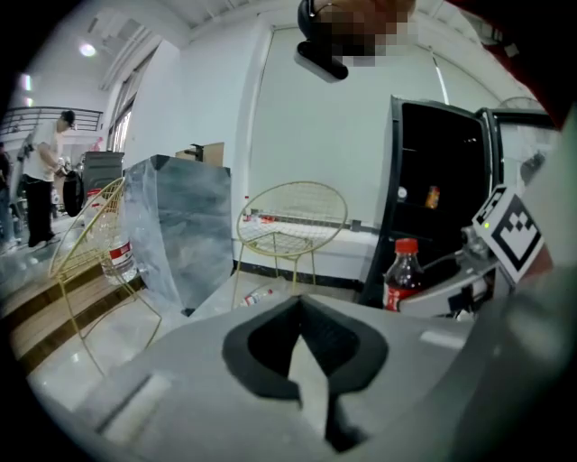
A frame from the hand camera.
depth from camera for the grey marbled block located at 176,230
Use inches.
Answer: It's roughly 20.2 inches from the lens.
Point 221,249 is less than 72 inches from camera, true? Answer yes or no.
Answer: Yes
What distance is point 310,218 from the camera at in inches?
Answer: It's about 42.3 inches away.
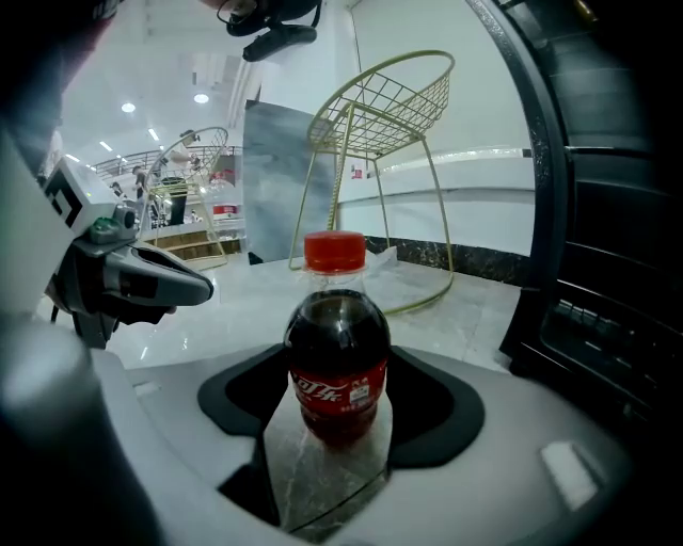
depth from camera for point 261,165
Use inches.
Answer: It's roughly 25.3 inches from the lens.
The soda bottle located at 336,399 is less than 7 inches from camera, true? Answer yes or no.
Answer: Yes
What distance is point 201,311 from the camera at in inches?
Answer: It's about 11.5 inches away.
